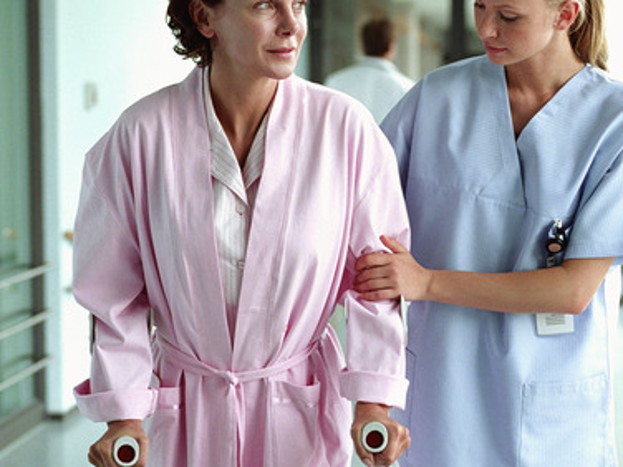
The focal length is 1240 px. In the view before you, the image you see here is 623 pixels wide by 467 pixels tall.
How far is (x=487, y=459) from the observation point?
2.01 m

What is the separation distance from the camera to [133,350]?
1.84 m

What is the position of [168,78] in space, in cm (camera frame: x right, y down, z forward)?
(-66, -72, 575)

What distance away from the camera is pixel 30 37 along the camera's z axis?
476 cm

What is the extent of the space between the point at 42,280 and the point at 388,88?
171cm

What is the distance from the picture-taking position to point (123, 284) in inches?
72.9

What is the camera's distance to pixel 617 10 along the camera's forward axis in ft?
22.2

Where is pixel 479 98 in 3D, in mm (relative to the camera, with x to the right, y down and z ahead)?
(277, -222, 2037)

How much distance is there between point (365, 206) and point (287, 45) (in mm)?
267

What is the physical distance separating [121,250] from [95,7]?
136 inches

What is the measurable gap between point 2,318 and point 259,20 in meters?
3.10

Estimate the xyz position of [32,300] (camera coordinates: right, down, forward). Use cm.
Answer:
(-108, 26, 483)

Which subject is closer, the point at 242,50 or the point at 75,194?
the point at 242,50

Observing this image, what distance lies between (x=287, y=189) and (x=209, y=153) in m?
0.13

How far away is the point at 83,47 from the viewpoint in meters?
5.04

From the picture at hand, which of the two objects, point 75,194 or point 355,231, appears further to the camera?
point 75,194

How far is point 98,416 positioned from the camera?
181 centimetres

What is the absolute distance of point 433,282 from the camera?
191 cm

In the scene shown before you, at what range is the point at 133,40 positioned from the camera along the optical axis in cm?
539

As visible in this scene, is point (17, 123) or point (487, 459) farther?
point (17, 123)

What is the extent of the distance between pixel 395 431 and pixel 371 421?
45 millimetres
